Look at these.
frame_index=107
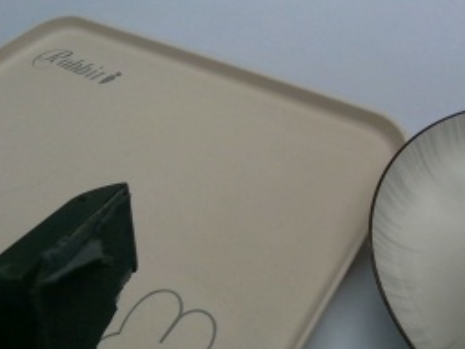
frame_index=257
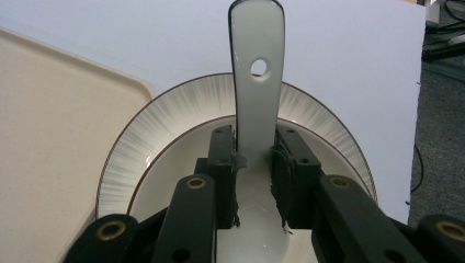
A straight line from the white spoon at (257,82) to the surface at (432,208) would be 112.7 cm long.
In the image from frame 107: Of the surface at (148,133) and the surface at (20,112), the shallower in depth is the surface at (148,133).
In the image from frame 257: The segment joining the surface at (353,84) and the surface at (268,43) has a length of 19.1 cm.
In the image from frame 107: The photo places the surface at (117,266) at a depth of 8.4 cm.
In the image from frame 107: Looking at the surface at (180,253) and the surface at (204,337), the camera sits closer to the surface at (204,337).
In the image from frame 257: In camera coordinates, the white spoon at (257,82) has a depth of 8.4 cm.
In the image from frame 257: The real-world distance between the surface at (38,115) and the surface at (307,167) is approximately 23.8 cm.
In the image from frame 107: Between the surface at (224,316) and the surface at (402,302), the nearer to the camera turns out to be the surface at (402,302).
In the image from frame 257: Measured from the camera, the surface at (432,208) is 88.0 cm away.
